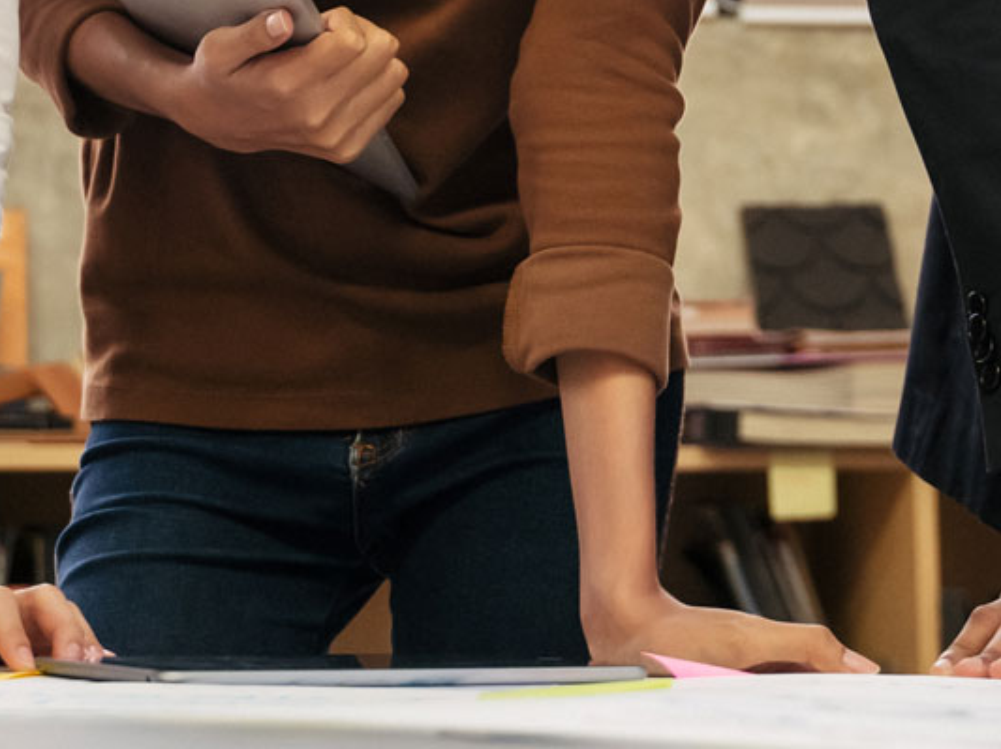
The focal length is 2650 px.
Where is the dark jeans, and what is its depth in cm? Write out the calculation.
Location: (333, 535)
Edges: (55, 543), (663, 505)
Span in pixels = √((663 - 55)² + (543 - 505)²) = 609 px
True span ≈ 38.0 cm
Depth = focal length · true span / span in pixels = 2650 · 38.0 / 609 = 165.4 cm
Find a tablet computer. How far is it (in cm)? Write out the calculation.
Location: (329, 671)
Edges: (44, 663), (637, 671)
Span in pixels = √((637 - 44)² + (671 - 663)²) = 593 px
True span ≈ 23.8 cm
Depth = focal length · true span / span in pixels = 2650 · 23.8 / 593 = 106.4 cm
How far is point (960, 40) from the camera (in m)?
1.376
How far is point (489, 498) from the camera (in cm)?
164.0
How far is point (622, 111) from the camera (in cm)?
145.7
